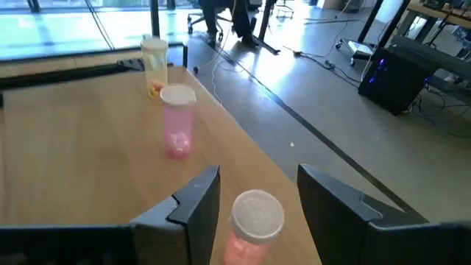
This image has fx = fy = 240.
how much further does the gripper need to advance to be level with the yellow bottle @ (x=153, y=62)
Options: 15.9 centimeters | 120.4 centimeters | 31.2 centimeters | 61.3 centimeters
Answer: 15.9 centimeters
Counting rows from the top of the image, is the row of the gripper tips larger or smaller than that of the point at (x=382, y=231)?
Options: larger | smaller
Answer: smaller
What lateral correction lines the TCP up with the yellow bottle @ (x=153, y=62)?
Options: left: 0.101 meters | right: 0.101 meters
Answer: left: 0.101 meters
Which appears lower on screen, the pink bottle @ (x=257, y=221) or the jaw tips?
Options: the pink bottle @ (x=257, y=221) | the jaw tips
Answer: the pink bottle @ (x=257, y=221)
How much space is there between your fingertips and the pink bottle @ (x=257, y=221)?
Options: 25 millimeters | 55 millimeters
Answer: 25 millimeters
